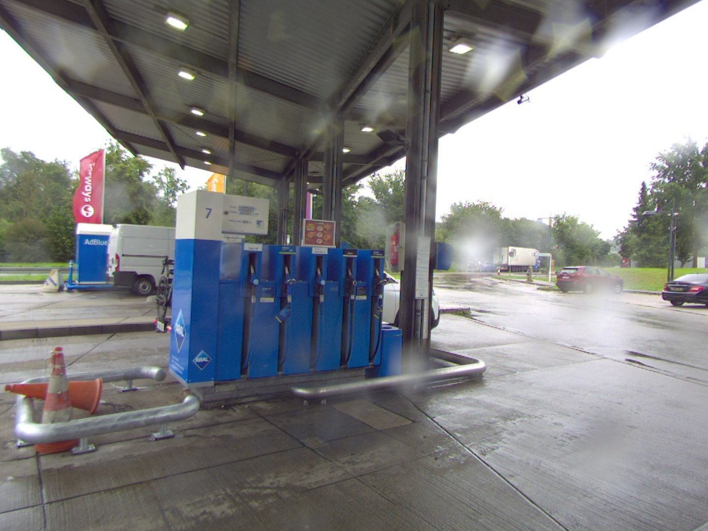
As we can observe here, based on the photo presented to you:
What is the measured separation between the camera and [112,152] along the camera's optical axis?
4005 cm

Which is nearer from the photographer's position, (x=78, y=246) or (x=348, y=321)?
(x=348, y=321)

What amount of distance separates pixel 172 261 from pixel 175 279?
17 cm

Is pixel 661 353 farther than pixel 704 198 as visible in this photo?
No

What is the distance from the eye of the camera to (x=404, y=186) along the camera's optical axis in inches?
255

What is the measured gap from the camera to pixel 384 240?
641 centimetres

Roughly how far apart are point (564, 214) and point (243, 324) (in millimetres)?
81338

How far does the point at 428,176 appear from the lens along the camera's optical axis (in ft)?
21.6

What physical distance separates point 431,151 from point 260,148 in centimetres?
1360

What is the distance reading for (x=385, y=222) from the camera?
649 cm

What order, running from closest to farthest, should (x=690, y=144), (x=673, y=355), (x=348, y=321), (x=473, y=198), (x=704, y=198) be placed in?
(x=348, y=321) < (x=673, y=355) < (x=704, y=198) < (x=690, y=144) < (x=473, y=198)

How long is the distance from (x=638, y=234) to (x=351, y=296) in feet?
163

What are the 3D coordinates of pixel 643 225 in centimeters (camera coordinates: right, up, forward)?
(2709, 360, 4670)

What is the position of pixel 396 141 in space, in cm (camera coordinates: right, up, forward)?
(56, 158, 642)

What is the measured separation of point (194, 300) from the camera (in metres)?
4.53

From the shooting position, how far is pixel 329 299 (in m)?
5.43

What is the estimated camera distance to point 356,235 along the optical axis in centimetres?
5662

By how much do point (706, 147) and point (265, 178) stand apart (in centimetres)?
4538

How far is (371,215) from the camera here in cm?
6404

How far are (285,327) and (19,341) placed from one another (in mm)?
5167

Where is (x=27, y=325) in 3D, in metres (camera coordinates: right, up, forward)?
(-5.56, -0.99, 8.07)

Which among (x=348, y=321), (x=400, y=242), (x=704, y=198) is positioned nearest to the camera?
(x=348, y=321)

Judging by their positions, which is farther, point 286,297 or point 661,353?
point 661,353
